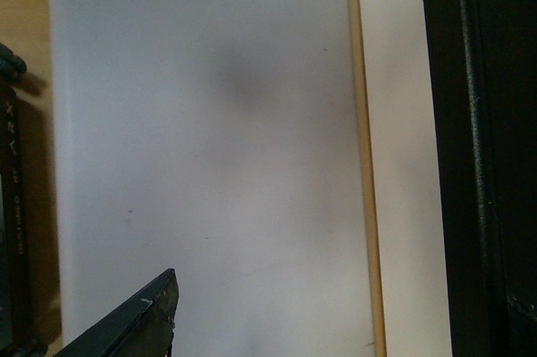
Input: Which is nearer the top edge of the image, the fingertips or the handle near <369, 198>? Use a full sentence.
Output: The handle near <369, 198> is closer to the top edge than the fingertips.
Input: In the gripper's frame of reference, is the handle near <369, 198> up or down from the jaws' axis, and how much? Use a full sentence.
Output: The up/down offset of the handle near <369, 198> from the tool axis, in the gripper's own frame, is 5.4 cm down.
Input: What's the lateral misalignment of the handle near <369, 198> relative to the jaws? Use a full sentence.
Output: The arm's lateral step to align the jaws with the handle near <369, 198> is 4.6 cm right.
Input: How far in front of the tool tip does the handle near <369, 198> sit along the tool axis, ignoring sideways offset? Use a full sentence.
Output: Along the tool axis, the handle near <369, 198> sits beyond the tool tip by 14.4 cm.
